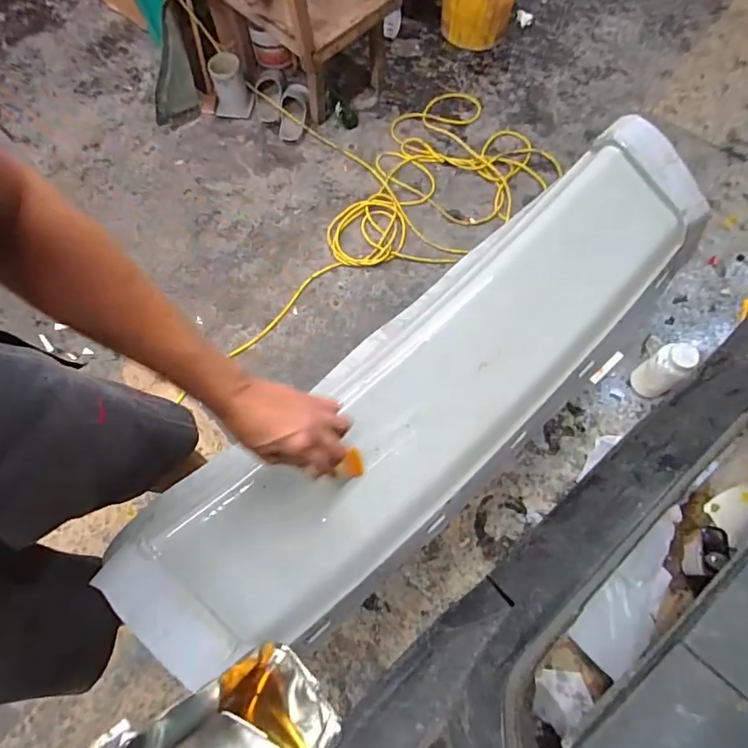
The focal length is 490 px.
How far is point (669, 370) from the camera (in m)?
1.210
